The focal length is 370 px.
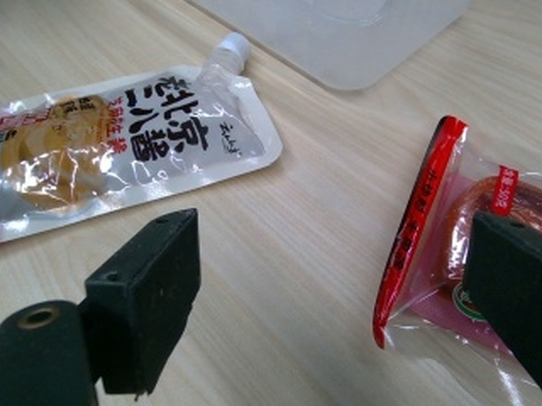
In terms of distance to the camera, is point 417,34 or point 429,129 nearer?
point 429,129

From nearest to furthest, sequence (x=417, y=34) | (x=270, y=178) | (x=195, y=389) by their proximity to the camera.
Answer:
1. (x=195, y=389)
2. (x=270, y=178)
3. (x=417, y=34)

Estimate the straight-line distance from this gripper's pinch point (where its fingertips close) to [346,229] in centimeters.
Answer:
5.8

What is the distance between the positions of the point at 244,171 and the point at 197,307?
2.68 inches

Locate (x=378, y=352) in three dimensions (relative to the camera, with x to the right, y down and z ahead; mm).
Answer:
(41, 57, 137)

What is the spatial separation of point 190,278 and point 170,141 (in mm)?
107

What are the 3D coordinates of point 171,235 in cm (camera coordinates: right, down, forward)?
(-2.1, 0.7, 8.1)

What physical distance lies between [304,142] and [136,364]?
14.8 cm

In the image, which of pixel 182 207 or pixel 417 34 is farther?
pixel 417 34

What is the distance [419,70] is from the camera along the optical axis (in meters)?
0.218

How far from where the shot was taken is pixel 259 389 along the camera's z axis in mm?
135

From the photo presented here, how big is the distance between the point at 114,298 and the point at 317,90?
0.180 metres

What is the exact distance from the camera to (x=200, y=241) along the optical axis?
6.65 inches

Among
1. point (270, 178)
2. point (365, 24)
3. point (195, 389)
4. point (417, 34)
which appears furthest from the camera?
point (417, 34)

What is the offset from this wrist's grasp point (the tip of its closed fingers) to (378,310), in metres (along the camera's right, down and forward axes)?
(0.023, 0.031, 0.021)

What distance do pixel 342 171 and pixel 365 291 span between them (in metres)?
0.062

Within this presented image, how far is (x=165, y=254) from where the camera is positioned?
7.6cm

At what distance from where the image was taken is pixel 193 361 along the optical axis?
142 mm

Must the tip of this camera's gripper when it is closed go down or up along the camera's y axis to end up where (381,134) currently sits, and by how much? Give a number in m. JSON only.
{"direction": "up", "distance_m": 0.045}

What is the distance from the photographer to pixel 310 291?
0.152 meters

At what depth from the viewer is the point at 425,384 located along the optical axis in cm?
13.0

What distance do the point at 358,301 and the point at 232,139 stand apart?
9.7 cm

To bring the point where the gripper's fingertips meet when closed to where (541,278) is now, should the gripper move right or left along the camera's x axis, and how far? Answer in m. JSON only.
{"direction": "right", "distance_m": 0.036}

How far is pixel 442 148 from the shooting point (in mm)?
159

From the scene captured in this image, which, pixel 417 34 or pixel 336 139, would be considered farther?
pixel 417 34

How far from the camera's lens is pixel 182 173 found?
0.180 metres

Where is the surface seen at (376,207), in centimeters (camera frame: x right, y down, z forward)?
(5.0, 0.2, 17.1)
